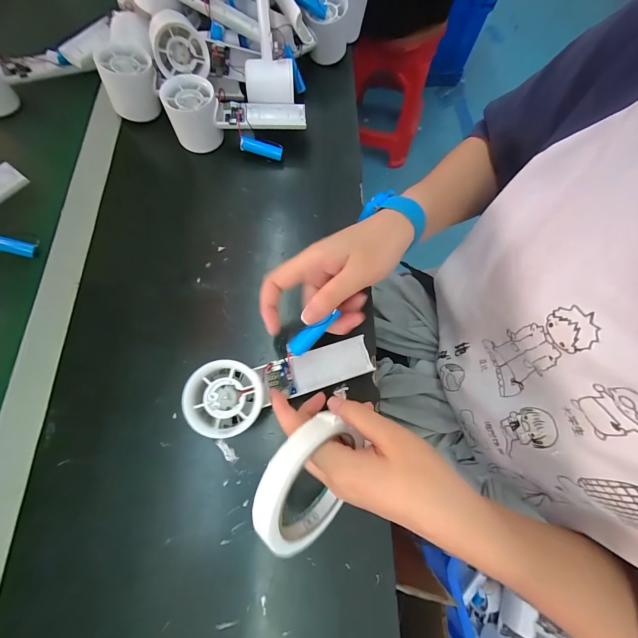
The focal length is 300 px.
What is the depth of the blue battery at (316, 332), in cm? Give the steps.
Edges: (289, 356), (335, 309)
Real size: about 5.2 cm
Size in pixels = sqrt((335 - 289)^2 + (356 - 309)^2) = 66 px
Depth = focal length * real size / size in pixels = 300 * 5.2 / 66 = 23.6 cm
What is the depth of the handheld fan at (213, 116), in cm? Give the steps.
Edges: (159, 89), (306, 128)
Real size: about 17.9 cm
Size in pixels = sqrt((306 - 159)^2 + (128 - 89)^2) = 152 px
Depth = focal length * real size / size in pixels = 300 * 17.9 / 152 = 35.3 cm
